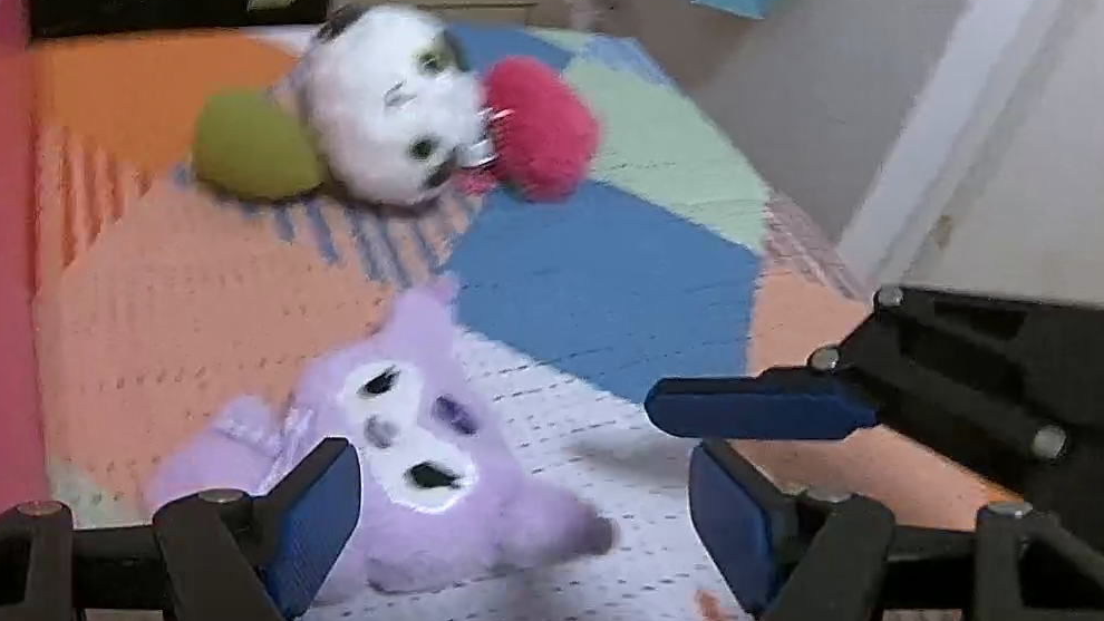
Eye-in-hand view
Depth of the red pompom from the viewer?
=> 34.8 centimetres
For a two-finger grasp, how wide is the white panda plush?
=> 6.4 centimetres
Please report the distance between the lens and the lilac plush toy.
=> 20.5 centimetres
